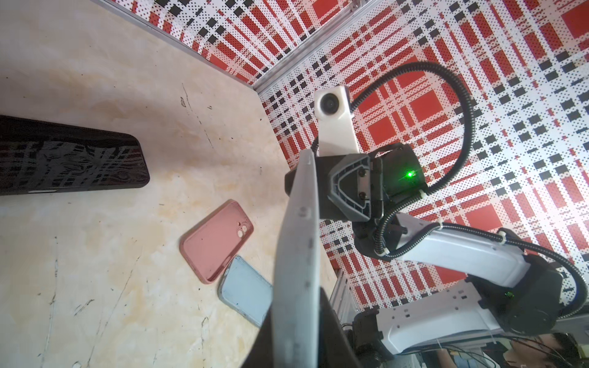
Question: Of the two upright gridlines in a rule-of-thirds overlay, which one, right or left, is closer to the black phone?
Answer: left

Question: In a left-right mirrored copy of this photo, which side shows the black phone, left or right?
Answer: right

